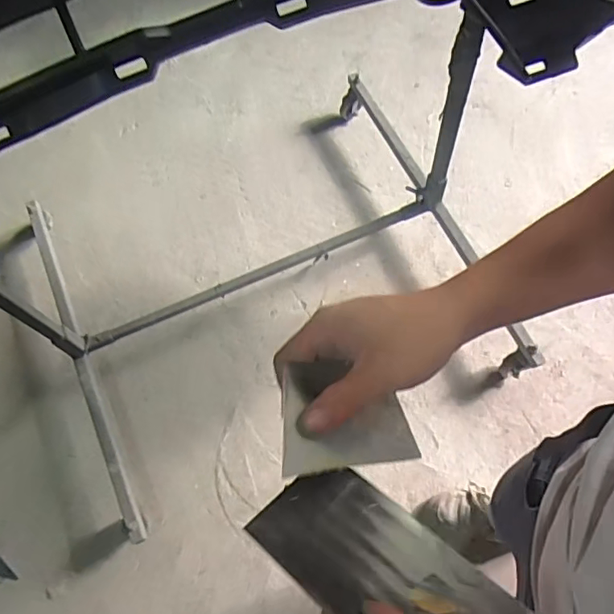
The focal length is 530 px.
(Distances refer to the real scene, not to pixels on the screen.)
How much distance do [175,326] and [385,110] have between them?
930 mm

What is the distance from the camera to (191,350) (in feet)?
4.578

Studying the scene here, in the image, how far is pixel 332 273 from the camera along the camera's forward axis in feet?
4.815

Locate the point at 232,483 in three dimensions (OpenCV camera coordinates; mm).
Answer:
(-182, 433, 1294)

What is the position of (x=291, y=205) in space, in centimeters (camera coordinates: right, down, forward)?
(-4.5, -29.6, 155.1)

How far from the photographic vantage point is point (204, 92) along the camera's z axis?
1.635m

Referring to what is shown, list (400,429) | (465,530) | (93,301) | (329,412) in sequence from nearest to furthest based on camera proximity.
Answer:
(329,412), (400,429), (465,530), (93,301)

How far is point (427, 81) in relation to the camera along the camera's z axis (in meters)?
1.687

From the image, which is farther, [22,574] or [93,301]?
[93,301]

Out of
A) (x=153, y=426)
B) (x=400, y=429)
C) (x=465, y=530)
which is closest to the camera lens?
(x=400, y=429)

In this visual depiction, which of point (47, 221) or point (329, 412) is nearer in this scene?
point (329, 412)

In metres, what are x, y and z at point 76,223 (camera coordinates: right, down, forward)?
(-0.663, -0.241, 1.519)

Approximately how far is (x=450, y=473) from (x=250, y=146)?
3.506 ft

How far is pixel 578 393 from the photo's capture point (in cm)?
134.0

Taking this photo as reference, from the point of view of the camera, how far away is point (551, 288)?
1.170 feet

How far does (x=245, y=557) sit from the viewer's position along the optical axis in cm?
122.3

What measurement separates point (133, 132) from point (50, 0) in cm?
128.3

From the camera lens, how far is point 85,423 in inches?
52.70

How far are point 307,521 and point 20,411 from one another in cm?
131.0

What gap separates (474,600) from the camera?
27.6 cm

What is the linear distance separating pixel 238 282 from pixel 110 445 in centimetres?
50.3

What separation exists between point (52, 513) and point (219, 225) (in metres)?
0.855

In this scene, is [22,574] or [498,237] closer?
[22,574]
